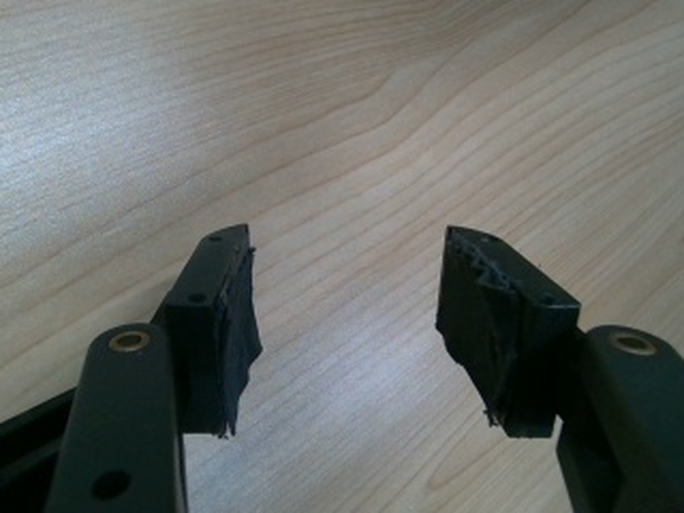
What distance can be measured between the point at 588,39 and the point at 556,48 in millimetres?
23

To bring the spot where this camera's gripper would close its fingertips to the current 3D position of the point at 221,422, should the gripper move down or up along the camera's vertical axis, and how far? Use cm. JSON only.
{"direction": "down", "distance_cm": 2.6}

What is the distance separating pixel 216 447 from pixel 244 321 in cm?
5.1

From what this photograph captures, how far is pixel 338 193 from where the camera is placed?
14.4cm

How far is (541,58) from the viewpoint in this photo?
19.2cm

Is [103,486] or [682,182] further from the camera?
[682,182]

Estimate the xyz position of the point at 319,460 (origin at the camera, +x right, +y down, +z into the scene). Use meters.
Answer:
(-0.007, 0.062, 0.140)

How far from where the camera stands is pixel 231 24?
12.6cm

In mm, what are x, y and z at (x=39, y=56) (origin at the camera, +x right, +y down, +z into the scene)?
(-71, -47, 102)

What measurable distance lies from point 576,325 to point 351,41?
0.111 m

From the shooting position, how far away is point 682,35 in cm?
24.7

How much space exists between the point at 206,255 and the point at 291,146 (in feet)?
0.193

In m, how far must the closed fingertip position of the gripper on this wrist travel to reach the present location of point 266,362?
0.041

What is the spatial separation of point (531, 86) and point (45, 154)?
17.3cm

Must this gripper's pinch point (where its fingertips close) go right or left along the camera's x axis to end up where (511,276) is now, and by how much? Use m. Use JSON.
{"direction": "right", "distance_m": 0.029}

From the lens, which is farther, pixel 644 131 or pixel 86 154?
pixel 644 131

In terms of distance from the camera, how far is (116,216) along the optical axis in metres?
0.111

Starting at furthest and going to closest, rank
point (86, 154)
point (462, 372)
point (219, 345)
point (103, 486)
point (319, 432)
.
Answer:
point (462, 372) > point (319, 432) > point (86, 154) > point (219, 345) > point (103, 486)

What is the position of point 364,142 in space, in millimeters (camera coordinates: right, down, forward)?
(7, -36, 149)

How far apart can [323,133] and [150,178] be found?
0.175ft

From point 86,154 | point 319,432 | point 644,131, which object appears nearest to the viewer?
point 86,154

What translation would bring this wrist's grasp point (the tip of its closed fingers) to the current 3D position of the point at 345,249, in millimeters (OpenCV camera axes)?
(1, -4, 33)

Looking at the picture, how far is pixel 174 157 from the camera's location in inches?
4.65

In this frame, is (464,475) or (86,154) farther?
(464,475)

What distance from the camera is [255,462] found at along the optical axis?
0.129 metres

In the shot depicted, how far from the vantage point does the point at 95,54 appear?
108 mm

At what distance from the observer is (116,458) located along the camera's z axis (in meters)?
0.050
